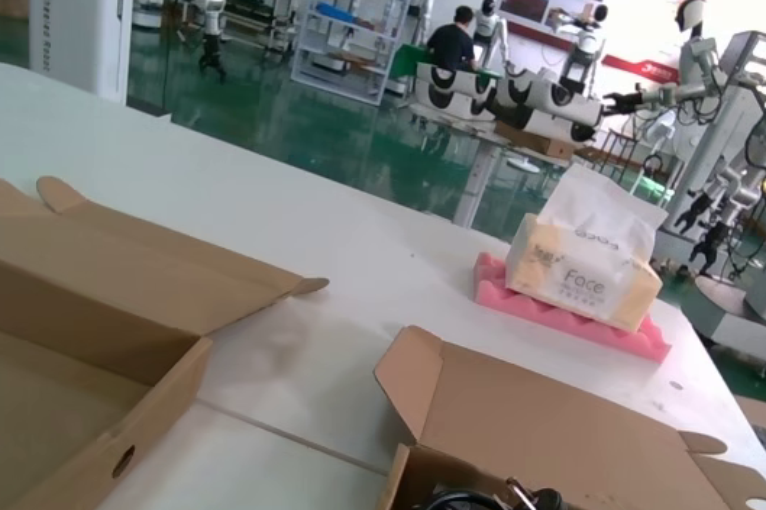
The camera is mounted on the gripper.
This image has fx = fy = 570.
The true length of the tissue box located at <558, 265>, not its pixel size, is 169 mm.
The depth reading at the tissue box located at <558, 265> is 627 mm.
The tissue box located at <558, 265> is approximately 86 mm in width.
